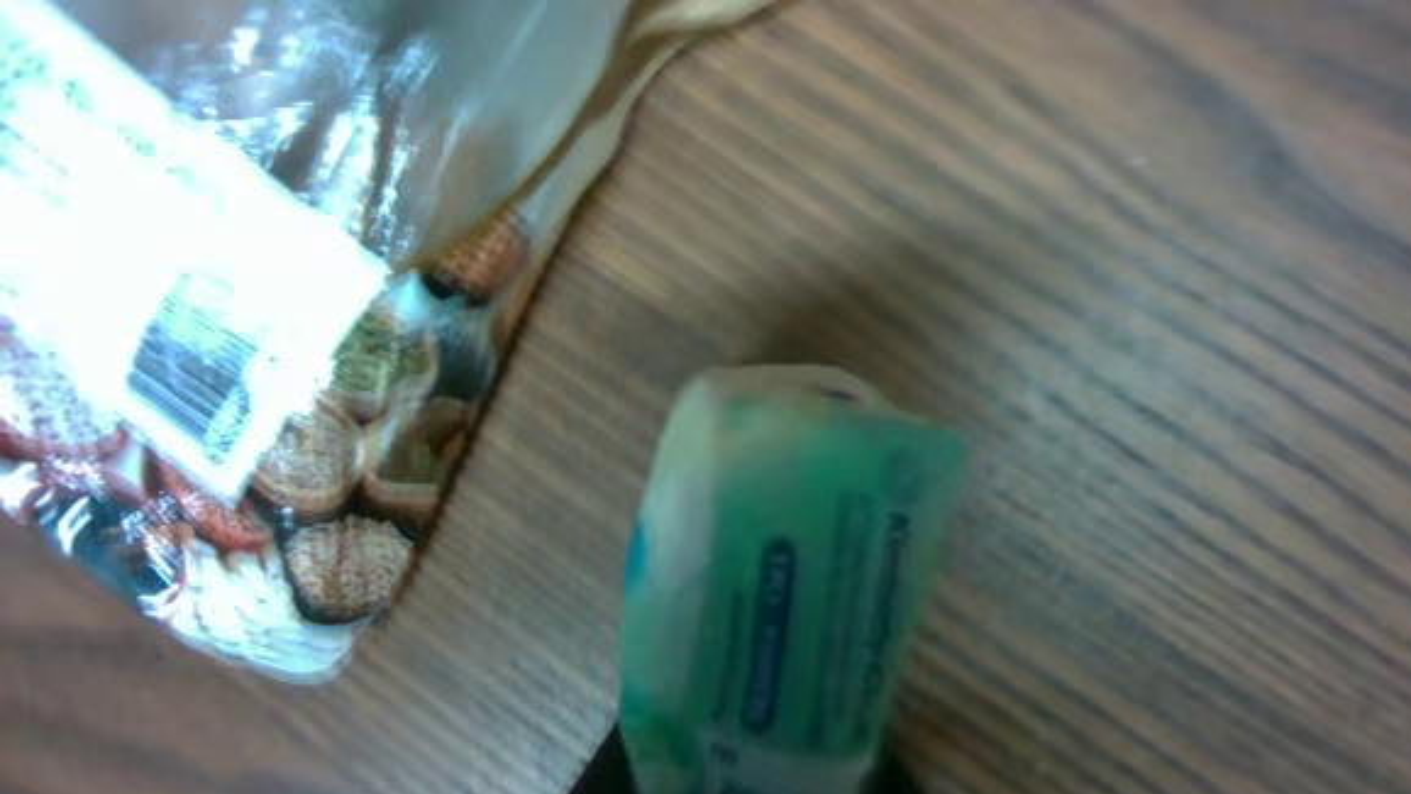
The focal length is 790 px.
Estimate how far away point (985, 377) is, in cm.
11.2
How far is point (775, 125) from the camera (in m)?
0.115
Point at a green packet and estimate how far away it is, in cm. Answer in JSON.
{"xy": [799, 492], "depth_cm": 6.6}
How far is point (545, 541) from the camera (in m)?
0.121
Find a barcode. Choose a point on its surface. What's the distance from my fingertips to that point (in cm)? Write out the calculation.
Where the fingertips would meet: at (772, 726), depth ≈ 9.5 cm
Barcode: at (191, 355), depth ≈ 9.2 cm
Forward = object depth - fingertip depth = 9.2 - 9.5 = -0.3 cm
Right of the fingertips ≈ -6.9 cm
Down from the fingertips ≈ -4.4 cm
Distance = √(forward² + right² + down²) = √((-0.3)² + (-6.9)² + (-4.4)²) = 8.2 cm
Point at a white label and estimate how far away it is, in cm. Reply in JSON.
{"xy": [181, 279], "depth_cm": 8.9}
